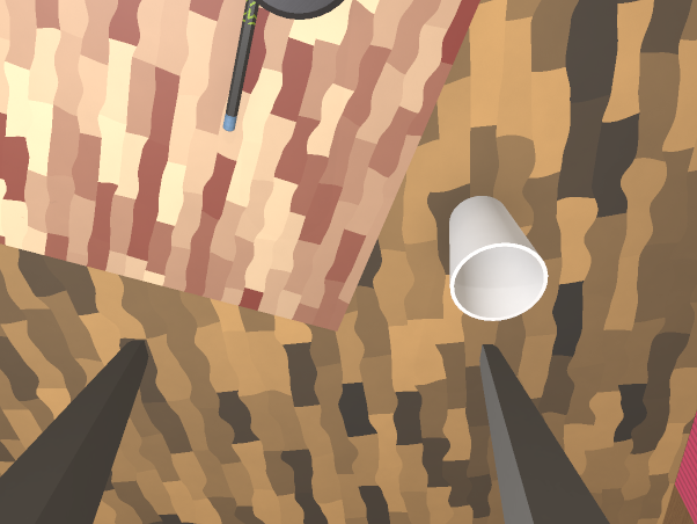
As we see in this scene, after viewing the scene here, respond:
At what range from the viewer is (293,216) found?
1.695 ft

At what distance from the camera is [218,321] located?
587 millimetres

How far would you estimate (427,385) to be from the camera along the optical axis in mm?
635

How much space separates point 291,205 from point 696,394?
0.472 meters

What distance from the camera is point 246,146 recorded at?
481mm

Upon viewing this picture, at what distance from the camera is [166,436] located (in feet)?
2.244

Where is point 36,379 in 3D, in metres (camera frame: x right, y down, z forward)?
(-0.325, 0.122, 0.634)

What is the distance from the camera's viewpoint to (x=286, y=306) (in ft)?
1.878

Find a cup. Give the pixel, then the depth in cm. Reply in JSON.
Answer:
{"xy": [492, 270], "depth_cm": 50.5}

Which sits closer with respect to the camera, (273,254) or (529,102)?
(529,102)

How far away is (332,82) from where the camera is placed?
452 mm

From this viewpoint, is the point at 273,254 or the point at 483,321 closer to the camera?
the point at 273,254

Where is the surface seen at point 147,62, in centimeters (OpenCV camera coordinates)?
(-14.6, -14.5, 44.4)

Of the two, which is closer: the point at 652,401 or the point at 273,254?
the point at 273,254

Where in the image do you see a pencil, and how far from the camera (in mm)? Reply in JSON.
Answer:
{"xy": [241, 64], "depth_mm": 436}

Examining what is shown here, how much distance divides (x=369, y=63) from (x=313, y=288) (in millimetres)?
210

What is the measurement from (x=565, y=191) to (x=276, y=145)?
240 mm

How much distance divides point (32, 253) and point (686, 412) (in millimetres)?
676

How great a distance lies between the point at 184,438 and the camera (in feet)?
2.250
